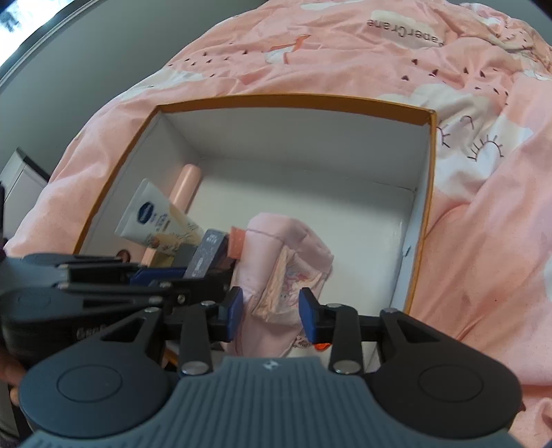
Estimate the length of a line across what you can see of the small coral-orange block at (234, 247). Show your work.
True span ≈ 2.3 cm
Edges: (232, 258), (239, 228)
Span in the image = √((239 − 232)² + (258 − 228)²) = 31 px
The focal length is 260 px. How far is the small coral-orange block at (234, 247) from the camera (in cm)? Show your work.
Distance from the camera = focal length × true span / span in the image = 260 × 2.3 / 31 = 19.3 cm
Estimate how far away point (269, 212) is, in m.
0.29
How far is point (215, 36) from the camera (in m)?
0.54
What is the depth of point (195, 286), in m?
0.16
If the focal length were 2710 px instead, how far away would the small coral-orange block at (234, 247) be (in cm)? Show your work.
Distance from the camera = focal length × true span / span in the image = 2710 × 2.3 / 31 = 201.1 cm
